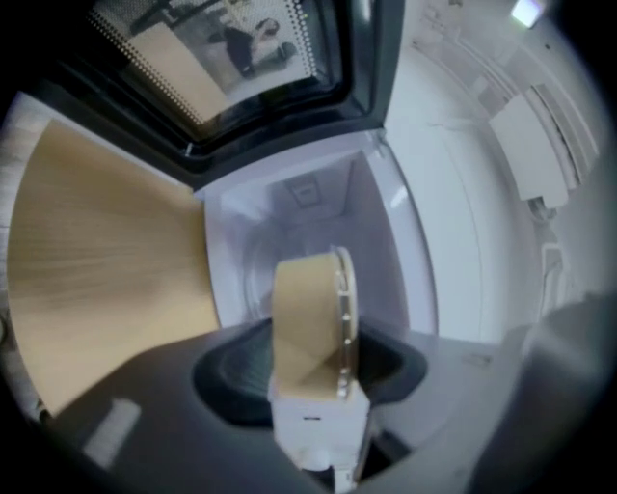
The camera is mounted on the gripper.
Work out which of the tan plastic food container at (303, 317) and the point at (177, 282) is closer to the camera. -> tan plastic food container at (303, 317)
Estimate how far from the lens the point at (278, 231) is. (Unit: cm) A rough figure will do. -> 32
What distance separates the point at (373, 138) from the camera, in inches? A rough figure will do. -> 5
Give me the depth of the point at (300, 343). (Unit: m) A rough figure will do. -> 0.07
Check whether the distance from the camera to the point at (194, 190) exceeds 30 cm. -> nope
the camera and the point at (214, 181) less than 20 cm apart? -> yep
